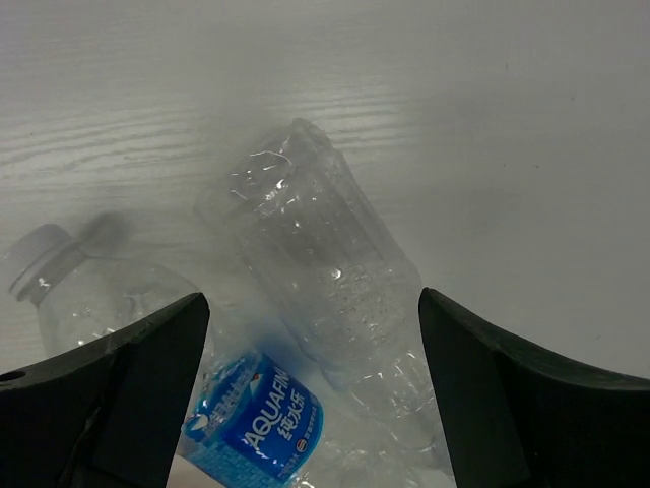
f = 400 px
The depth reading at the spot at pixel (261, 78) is 19.2cm.
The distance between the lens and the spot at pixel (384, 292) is 22.6cm.
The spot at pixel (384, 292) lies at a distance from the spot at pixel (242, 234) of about 8.5cm.
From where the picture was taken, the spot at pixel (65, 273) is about 19.8cm away.
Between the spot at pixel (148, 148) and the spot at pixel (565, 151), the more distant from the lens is the spot at pixel (565, 151).
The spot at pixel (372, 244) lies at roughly 21.9cm from the camera.
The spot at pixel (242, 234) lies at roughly 20.7cm from the camera.
